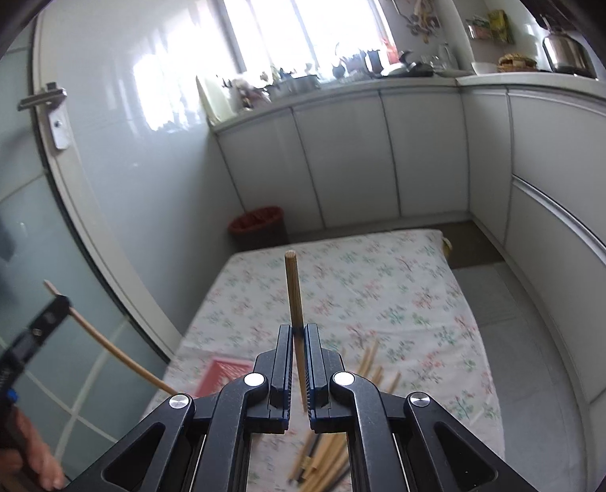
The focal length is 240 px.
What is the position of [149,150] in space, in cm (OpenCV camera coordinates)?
(-50.2, -32.7, 64.8)

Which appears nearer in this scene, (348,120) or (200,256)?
(200,256)

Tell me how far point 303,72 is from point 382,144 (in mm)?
872

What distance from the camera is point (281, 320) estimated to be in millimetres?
479

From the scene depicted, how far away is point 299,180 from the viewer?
115.5 centimetres

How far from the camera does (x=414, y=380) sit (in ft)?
0.96

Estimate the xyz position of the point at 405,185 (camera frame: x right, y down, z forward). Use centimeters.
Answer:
(49.5, -30.2, 108.6)

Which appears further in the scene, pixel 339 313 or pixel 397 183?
pixel 397 183

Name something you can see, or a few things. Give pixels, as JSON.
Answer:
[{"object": "glass door", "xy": [40, 236]}]

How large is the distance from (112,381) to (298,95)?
117.1 cm

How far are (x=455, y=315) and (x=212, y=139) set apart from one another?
3.871 ft

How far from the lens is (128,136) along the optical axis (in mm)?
550

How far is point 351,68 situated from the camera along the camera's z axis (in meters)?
1.24

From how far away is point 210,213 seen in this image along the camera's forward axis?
97.9 cm

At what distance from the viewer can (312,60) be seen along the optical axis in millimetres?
1306

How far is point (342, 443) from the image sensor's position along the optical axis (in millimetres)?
239

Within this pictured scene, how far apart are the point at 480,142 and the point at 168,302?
1351mm

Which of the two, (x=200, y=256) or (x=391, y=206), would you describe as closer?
(x=200, y=256)
